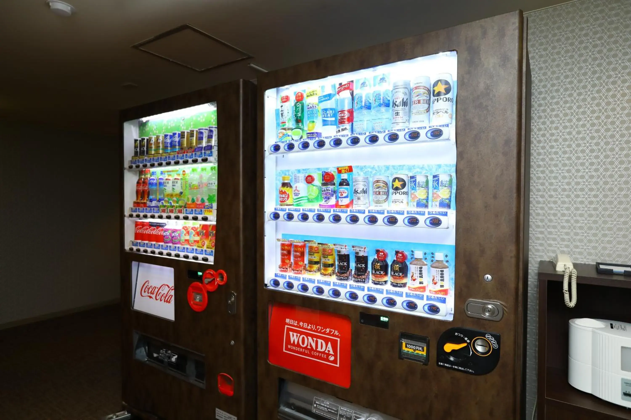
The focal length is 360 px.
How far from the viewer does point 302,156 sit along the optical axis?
1885 mm

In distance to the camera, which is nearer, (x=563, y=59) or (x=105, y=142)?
(x=563, y=59)

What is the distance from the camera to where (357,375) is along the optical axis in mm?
1583

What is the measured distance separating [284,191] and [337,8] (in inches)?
46.2

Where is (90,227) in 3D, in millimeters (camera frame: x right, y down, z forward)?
(-3569, 281, 5652)

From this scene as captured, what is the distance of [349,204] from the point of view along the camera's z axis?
170cm

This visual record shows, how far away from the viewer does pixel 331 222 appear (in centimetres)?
162

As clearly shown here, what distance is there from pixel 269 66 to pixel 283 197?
5.66 ft

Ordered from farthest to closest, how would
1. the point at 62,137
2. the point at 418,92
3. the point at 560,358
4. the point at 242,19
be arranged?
the point at 62,137 > the point at 242,19 > the point at 560,358 > the point at 418,92

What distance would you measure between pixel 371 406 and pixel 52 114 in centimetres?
507

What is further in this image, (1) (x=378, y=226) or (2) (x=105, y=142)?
(2) (x=105, y=142)

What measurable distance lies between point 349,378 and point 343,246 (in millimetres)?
599

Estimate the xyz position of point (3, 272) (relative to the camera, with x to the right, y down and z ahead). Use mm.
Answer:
(-4101, 827, 4688)

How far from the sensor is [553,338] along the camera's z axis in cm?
178

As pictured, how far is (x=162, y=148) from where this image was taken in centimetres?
250

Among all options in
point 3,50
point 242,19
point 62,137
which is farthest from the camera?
point 62,137

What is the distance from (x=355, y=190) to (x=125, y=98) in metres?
3.48

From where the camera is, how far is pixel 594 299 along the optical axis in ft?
5.55

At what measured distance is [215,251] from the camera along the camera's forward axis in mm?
2061

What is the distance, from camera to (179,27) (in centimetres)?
236

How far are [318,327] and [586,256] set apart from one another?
54.0 inches

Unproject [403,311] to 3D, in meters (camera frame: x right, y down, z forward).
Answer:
(0.36, 0.42, 1.46)

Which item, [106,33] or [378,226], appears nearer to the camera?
[378,226]
